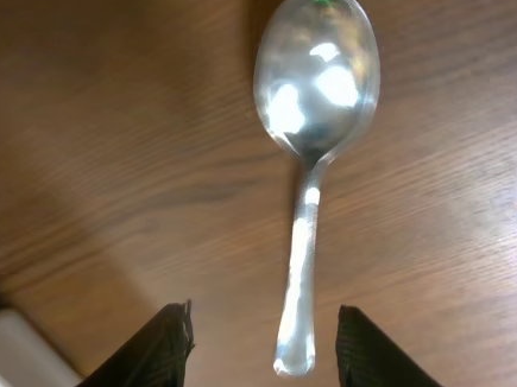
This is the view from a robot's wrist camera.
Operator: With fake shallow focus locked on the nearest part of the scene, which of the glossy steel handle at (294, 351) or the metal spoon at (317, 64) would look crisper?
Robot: The metal spoon
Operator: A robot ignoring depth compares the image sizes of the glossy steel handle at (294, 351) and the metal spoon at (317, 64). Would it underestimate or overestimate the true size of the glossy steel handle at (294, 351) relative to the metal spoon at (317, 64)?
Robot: Underestimate
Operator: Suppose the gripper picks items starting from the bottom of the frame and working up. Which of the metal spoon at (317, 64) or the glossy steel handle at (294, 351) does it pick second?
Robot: The metal spoon
